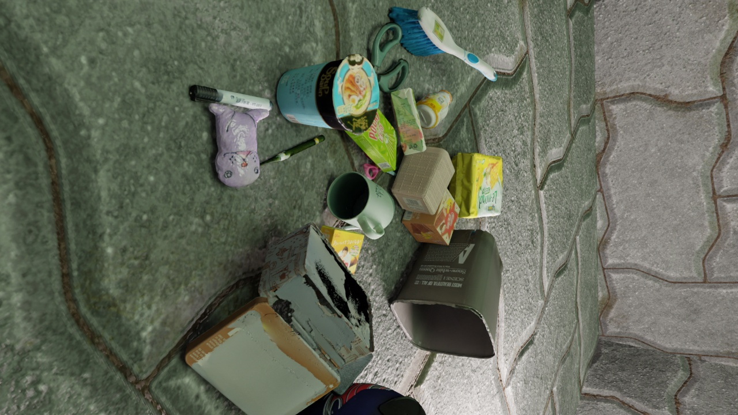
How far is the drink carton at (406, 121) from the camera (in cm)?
101.2
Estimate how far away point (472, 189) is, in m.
1.300
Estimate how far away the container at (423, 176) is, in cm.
106.3
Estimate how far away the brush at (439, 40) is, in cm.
108.8
